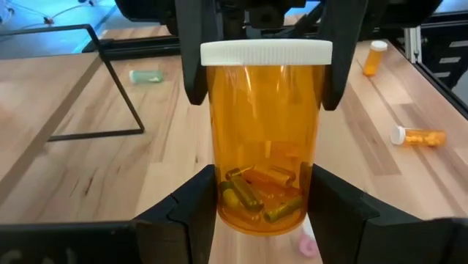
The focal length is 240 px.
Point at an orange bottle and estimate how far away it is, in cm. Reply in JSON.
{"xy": [265, 139], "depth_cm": 8.0}
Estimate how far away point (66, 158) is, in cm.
38.0
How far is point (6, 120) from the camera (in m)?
0.22
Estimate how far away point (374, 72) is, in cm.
46.8
